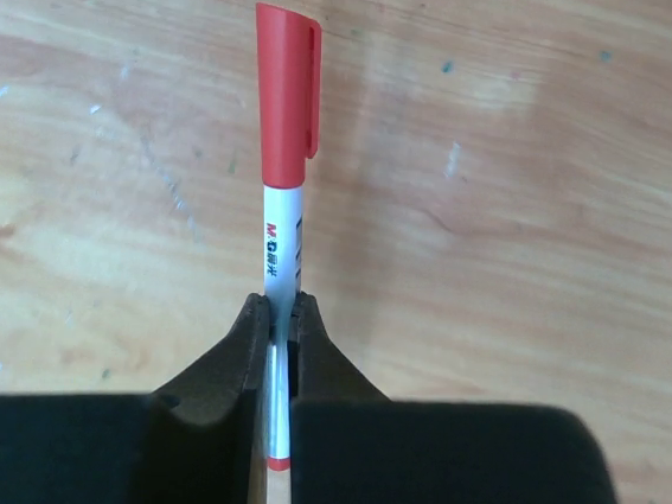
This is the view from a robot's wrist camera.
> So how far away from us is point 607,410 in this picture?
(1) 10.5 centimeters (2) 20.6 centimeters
2
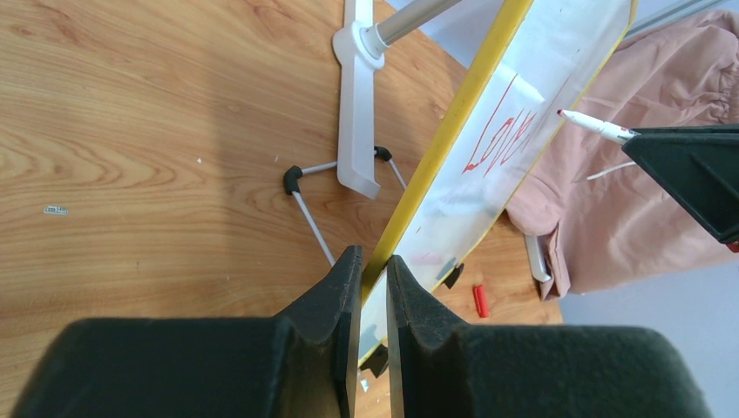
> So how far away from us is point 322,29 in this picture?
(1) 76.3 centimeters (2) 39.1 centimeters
2
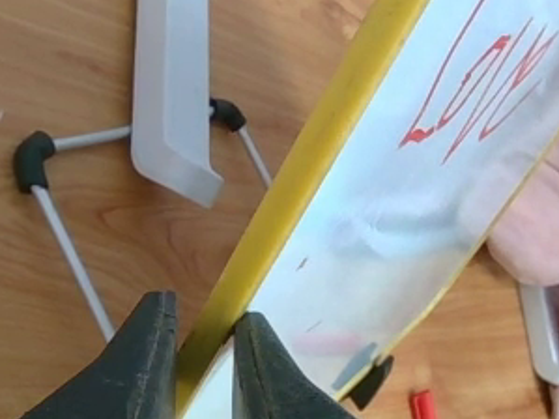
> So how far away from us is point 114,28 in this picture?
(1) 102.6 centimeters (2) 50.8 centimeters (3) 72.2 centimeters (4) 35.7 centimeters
4
